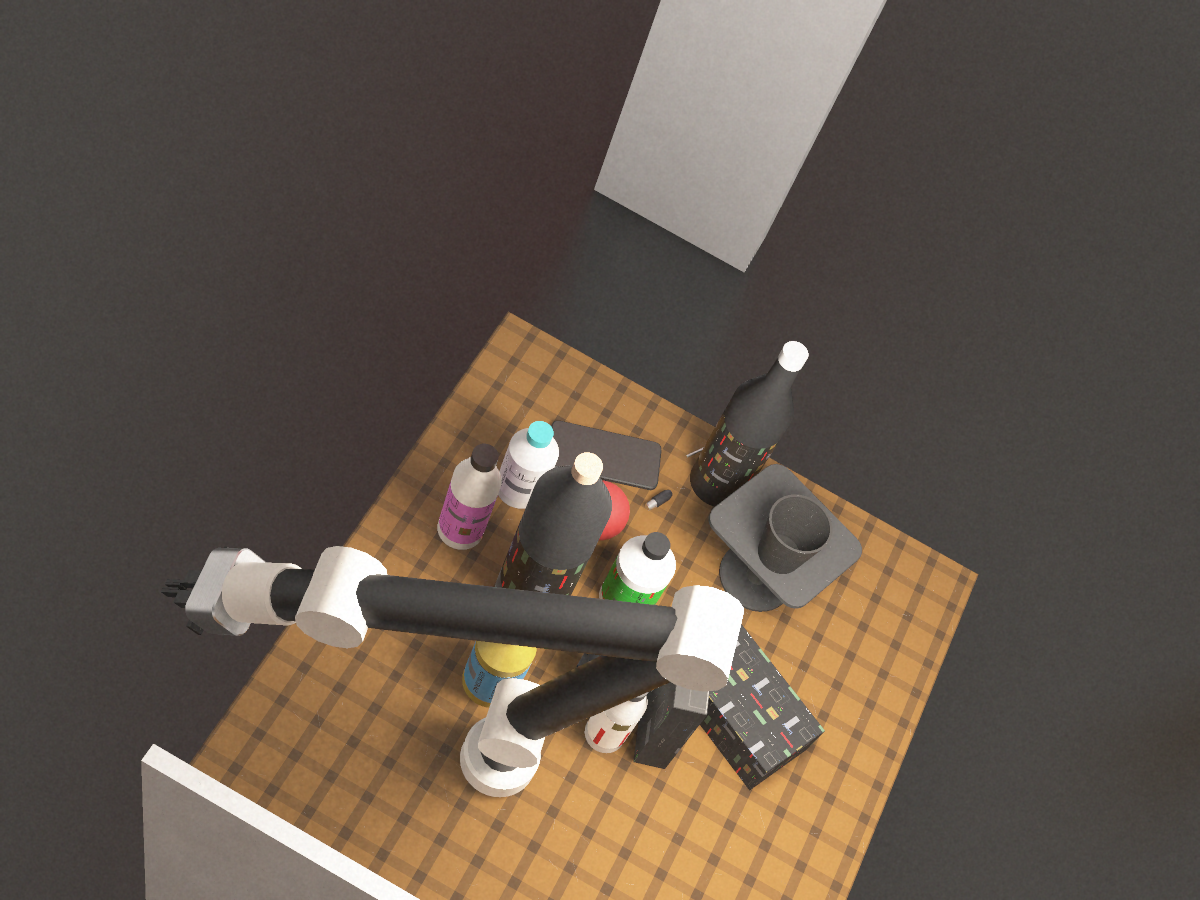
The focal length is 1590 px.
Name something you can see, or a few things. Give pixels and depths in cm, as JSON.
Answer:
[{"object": "phone", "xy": [614, 453], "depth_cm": 202.5}]

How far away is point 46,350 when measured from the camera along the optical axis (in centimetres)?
294.1

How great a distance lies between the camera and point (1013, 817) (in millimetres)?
2913

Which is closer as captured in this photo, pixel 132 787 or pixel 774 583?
pixel 774 583

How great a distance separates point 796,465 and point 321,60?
53.24 inches

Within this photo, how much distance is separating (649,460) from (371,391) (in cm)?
115.0

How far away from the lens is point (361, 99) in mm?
3425

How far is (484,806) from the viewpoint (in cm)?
175.9

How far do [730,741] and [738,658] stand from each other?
0.096 metres

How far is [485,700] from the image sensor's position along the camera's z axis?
180.3 centimetres

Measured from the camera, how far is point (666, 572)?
1.831m

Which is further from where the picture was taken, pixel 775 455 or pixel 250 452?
pixel 775 455

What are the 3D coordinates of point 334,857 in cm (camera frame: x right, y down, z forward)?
(-25.6, 39.2, 153.4)

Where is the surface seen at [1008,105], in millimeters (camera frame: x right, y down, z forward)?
(998, -842, 3893)

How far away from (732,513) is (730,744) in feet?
0.881

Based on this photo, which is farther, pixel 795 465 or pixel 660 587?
pixel 795 465

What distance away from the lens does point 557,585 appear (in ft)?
5.870

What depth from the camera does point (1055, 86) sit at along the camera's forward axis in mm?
3969
